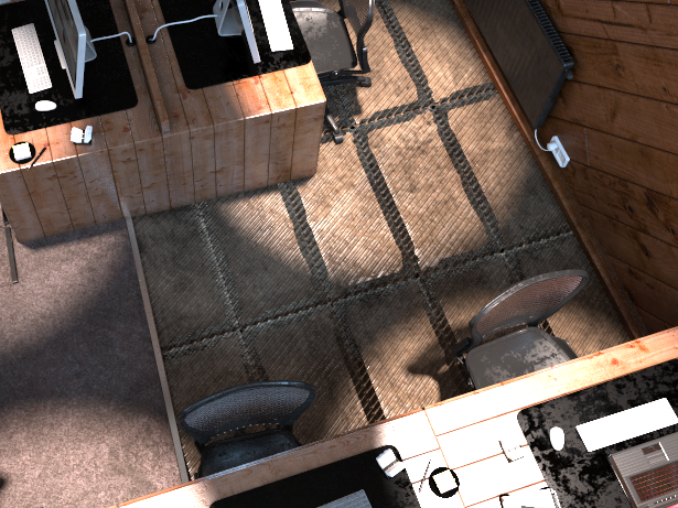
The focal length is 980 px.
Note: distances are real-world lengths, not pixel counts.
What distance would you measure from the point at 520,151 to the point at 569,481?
226cm

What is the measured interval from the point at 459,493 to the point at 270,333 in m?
1.47

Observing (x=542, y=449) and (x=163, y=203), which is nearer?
(x=542, y=449)

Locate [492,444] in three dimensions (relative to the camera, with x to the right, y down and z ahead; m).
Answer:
(0.65, 0.82, 4.30)

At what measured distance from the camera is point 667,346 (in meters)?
4.59

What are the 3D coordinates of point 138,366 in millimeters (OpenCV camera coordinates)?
(-1047, 587, 5059)

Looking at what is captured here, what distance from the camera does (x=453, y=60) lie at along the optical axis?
6.15 m

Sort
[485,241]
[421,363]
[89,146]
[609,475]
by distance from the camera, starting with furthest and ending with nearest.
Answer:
[485,241]
[421,363]
[89,146]
[609,475]

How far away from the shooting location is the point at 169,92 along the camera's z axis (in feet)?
16.3

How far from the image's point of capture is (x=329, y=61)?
18.0 ft

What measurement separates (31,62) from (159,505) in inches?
94.2

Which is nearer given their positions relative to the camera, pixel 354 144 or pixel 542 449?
pixel 542 449

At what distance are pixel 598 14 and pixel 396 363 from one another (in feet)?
6.67

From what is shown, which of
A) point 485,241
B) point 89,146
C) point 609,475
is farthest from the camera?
point 485,241

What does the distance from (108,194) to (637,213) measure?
275 centimetres

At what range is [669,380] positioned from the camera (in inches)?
177

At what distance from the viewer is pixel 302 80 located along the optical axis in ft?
16.7

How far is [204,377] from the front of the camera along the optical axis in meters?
5.08

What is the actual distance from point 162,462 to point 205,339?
2.25 feet

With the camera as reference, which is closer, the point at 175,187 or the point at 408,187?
the point at 175,187

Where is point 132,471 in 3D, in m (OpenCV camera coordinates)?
(-1.02, 1.08, 4.82)

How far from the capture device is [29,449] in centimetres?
482

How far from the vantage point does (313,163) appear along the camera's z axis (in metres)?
5.56
